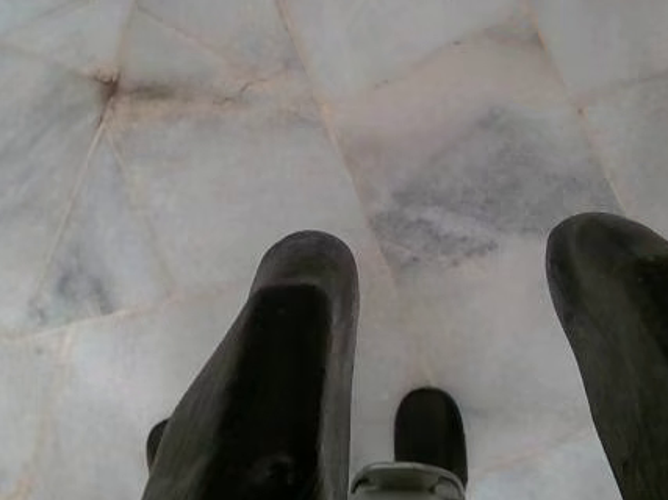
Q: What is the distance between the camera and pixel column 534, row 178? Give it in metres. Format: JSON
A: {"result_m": 0.664}
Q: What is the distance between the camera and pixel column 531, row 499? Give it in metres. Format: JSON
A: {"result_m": 0.627}
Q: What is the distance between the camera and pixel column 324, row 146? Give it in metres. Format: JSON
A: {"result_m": 0.712}
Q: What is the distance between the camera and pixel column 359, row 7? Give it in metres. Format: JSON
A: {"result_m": 0.726}
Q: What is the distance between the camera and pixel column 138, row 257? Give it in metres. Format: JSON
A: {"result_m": 0.739}
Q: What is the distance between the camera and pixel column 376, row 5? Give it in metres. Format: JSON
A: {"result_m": 0.722}
